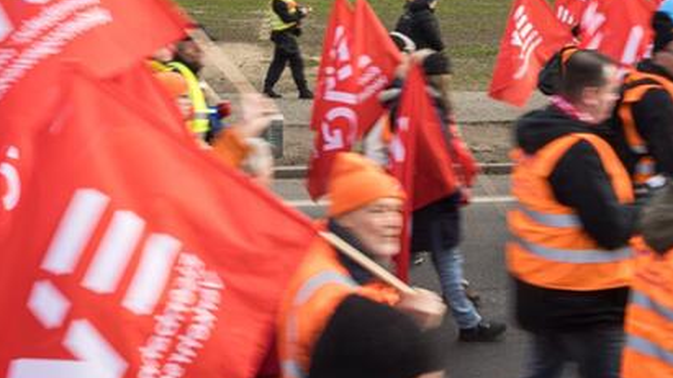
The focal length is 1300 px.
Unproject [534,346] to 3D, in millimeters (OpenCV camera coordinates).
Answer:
(736, 585, 4811)

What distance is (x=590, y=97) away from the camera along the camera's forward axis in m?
4.63

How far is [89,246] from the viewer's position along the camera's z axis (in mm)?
2970

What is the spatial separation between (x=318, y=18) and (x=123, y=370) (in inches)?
1230

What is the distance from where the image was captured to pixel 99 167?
3.01 m

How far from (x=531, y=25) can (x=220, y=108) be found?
4213 mm

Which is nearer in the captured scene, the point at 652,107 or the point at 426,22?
the point at 652,107

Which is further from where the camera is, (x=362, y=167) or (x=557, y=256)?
(x=557, y=256)

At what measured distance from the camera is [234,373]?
3158 mm

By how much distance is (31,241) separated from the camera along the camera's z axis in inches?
116

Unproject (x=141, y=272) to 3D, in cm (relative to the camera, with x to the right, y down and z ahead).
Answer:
(-44, 19, 304)

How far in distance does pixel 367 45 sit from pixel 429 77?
75cm

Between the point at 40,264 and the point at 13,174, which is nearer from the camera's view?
the point at 40,264

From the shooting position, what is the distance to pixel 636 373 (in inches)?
150

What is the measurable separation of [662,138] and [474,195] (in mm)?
6635

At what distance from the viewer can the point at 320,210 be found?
10993 mm

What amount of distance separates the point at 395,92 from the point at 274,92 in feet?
34.5

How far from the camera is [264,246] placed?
325 cm

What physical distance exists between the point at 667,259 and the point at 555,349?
3.96 feet

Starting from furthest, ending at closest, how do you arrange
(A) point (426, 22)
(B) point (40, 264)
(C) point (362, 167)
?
(A) point (426, 22) → (C) point (362, 167) → (B) point (40, 264)

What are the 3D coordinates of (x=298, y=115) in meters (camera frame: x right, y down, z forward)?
(-0.46, -0.92, 16.38)

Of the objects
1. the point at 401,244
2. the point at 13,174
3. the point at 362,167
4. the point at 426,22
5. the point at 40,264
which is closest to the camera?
the point at 40,264

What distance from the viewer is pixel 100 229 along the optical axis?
118 inches
